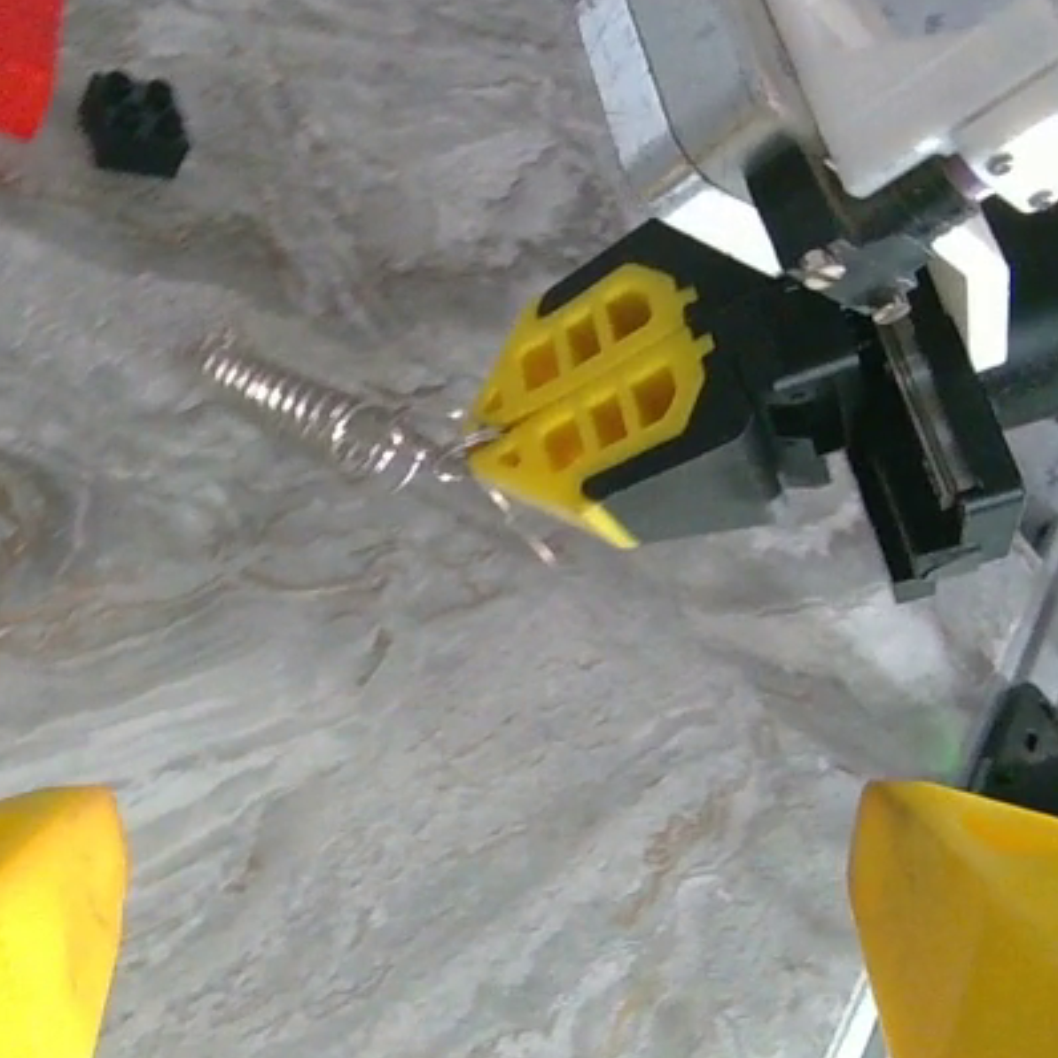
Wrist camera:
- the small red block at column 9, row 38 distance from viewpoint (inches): 13.8
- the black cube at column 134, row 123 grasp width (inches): 1.6
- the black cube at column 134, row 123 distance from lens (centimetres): 38.0
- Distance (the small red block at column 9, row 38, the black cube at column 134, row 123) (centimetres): 4.9
